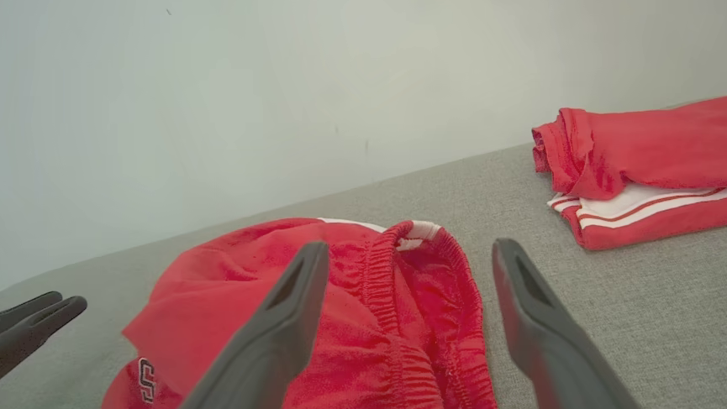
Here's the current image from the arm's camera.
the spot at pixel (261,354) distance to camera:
7.7 cm
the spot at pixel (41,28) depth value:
63.7 cm
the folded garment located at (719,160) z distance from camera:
24.0 cm
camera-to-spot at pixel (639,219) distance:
23.2 cm
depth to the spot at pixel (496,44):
54.4 cm
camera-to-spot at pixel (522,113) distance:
57.2 cm
